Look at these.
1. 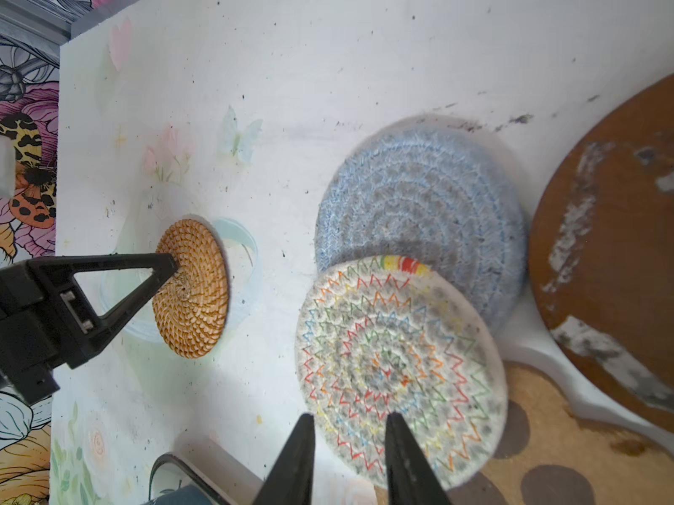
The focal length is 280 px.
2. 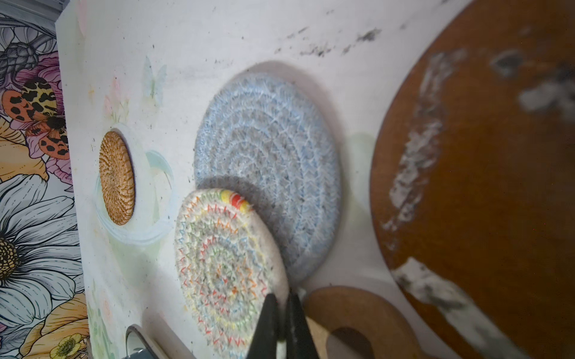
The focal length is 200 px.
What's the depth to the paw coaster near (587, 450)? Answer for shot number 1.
Approx. 95 mm.
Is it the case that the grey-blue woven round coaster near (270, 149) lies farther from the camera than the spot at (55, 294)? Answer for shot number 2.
No.
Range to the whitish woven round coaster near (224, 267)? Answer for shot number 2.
Approx. 117 mm.
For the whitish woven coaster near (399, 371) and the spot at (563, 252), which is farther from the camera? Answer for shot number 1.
The whitish woven coaster near (399, 371).
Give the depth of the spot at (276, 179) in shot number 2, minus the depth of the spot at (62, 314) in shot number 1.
-80 mm.
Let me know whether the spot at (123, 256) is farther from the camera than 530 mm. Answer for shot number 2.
No.
